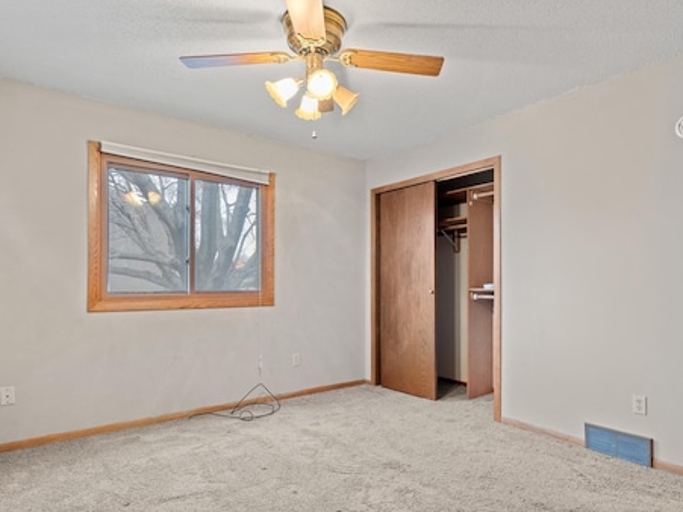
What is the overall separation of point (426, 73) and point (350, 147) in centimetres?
223

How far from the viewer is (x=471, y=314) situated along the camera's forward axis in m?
4.19

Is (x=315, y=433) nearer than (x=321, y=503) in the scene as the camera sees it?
No

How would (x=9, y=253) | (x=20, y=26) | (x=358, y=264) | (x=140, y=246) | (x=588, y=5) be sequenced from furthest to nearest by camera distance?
(x=358, y=264) → (x=140, y=246) → (x=9, y=253) → (x=20, y=26) → (x=588, y=5)

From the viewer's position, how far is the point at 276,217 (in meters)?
4.19

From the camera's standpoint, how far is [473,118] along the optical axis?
11.6ft

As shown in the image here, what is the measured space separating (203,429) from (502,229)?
264cm

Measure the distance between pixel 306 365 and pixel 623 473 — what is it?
8.90 ft

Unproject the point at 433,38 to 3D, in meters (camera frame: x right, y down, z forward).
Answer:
(0.48, -1.12, 2.38)

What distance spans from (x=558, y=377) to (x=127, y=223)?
3.31m

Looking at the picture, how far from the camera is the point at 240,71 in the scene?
284cm

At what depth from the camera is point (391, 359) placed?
4509mm

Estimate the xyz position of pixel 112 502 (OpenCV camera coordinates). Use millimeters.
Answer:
(-1089, 1183, 2197)

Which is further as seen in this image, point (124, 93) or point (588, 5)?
point (124, 93)

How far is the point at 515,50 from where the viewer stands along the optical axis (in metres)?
2.48

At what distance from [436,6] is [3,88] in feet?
8.92

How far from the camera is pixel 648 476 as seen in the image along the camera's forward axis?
7.51ft

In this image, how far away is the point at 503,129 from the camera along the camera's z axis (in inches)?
135

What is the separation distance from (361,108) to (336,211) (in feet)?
4.63

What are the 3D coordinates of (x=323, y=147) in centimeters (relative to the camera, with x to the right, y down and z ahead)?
(-16, -101, 438)

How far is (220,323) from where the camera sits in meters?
3.84

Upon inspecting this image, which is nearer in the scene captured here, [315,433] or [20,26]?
[20,26]

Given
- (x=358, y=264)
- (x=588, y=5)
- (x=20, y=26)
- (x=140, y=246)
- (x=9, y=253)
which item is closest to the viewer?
(x=588, y=5)
